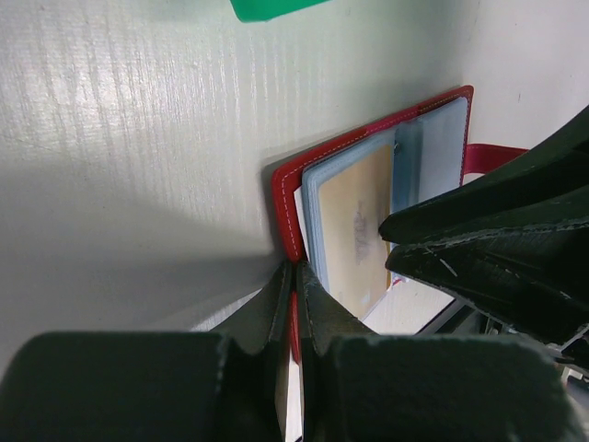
which farther the spot at <279, 190> or the spot at <558, 394> = spot at <279, 190>
the spot at <47, 173> camera depth (mm) = 80
farther from lens, the spot at <324, 209> or the spot at <187, 174> = spot at <324, 209>
the spot at <544, 235> observed depth (mm) = 138
real distance the spot at <187, 174> to the spot at <318, 138> (mm) = 60
